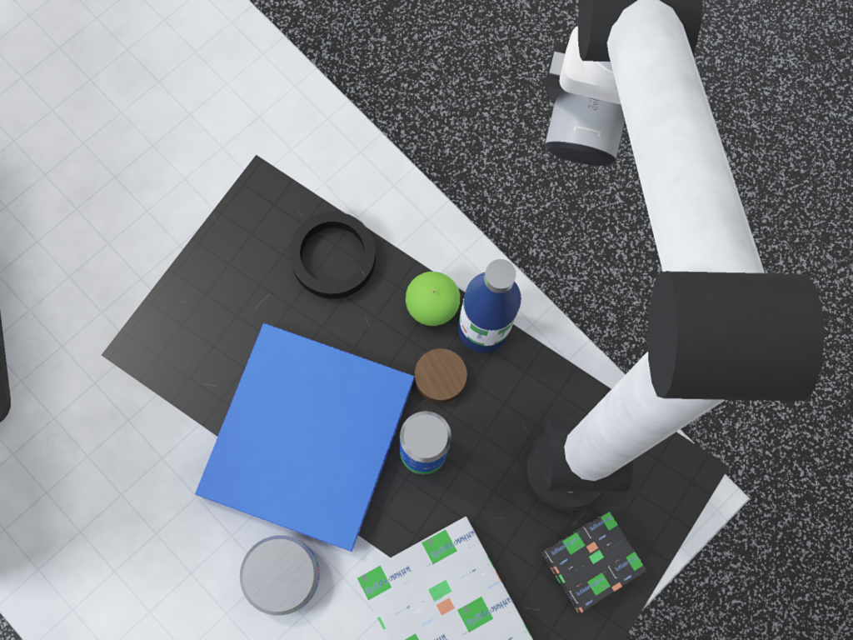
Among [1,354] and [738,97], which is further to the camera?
[738,97]

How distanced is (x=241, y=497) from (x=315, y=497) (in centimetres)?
8.2

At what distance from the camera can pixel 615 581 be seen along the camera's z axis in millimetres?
1187

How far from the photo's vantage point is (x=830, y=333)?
2.14 m

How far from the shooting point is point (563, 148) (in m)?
1.10

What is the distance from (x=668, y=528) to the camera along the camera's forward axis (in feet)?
4.04

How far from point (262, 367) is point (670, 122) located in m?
0.66

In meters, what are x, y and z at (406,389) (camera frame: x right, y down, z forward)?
(-0.022, 0.079, 1.235)

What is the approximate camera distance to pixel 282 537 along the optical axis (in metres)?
1.19

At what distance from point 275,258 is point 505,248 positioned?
0.94 meters

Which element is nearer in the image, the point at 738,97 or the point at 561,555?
the point at 561,555

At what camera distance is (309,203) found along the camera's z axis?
131.4cm

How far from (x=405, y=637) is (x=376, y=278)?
41.2 centimetres

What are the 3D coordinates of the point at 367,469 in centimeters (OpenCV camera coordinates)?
(-6.6, 16.7, 121.3)

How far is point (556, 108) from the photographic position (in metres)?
1.11

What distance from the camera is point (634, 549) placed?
1.23 metres

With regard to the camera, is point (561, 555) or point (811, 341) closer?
point (811, 341)
